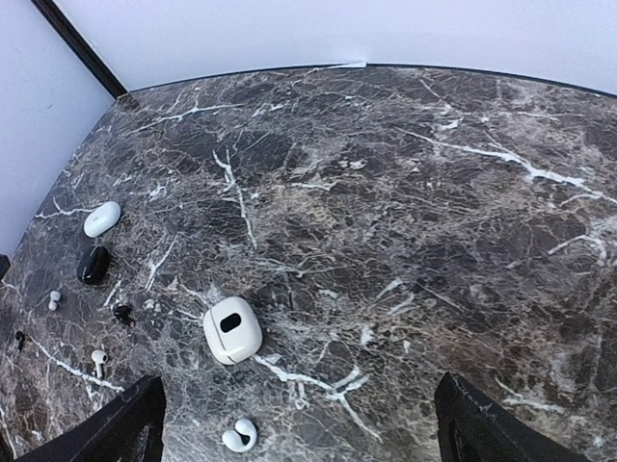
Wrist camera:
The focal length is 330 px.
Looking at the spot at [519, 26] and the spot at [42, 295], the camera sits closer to the spot at [519, 26].
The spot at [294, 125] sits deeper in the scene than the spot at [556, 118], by 11.8 cm.
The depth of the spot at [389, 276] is 24.9 cm.
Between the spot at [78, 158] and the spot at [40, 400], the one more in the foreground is the spot at [40, 400].
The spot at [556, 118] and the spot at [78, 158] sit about 81.5 cm from each other.
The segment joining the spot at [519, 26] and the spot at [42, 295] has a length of 74.7 cm.
